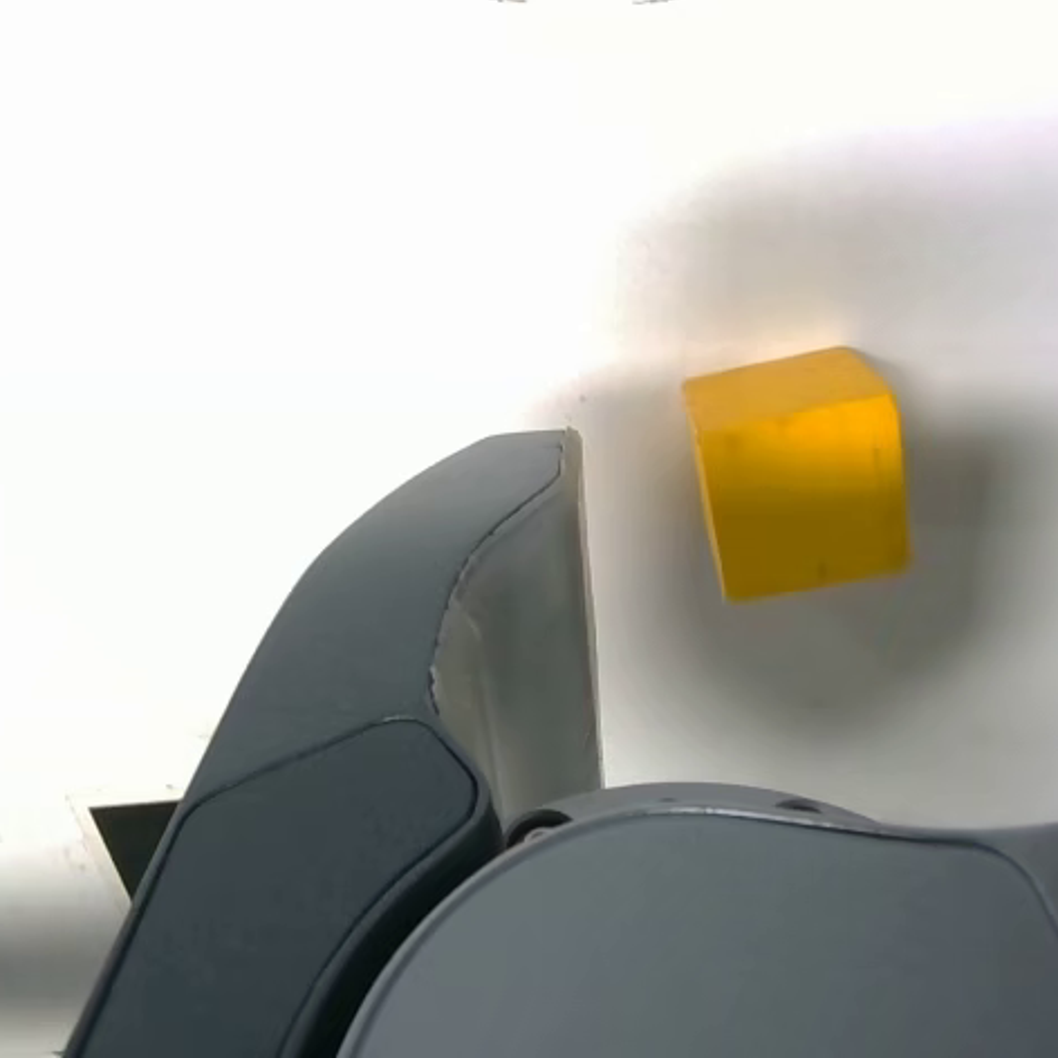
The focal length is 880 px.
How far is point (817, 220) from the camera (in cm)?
19.6
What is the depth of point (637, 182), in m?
0.193
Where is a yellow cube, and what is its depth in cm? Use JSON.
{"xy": [801, 474], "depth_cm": 17.8}
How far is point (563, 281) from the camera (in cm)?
20.2
